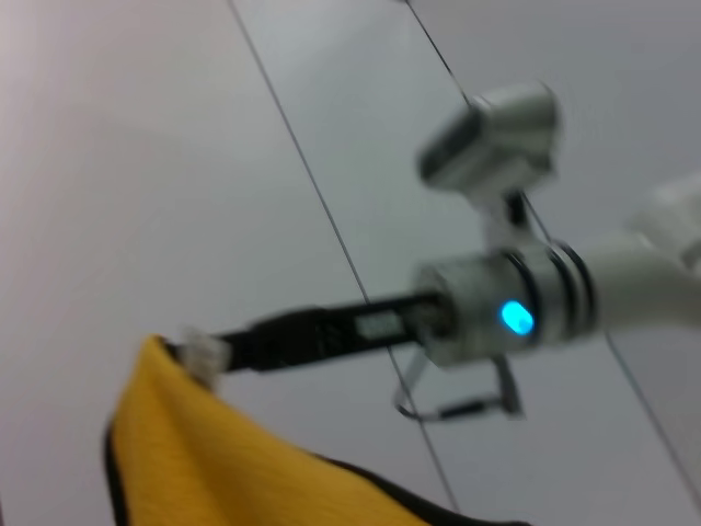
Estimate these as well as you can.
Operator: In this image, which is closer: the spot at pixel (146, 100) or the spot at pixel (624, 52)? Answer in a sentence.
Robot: The spot at pixel (146, 100) is the nearer one.
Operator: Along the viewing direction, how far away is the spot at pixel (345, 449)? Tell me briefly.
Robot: Roughly 611 mm.
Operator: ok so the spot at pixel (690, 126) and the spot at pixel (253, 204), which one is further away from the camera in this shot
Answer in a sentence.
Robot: The spot at pixel (690, 126) is the more distant one.
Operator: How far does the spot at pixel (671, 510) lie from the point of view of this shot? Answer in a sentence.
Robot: I'd say 789 mm.
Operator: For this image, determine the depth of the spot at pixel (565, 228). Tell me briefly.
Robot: Close to 969 mm.
